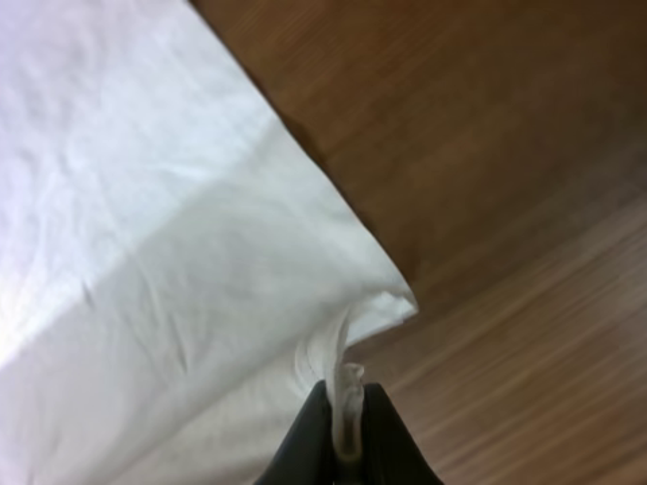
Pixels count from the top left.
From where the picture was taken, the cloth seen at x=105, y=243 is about 10.1 inches away.
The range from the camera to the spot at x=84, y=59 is 9.5 inches.
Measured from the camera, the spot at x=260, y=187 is 9.2 inches away.
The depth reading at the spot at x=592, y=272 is 8.1 inches.
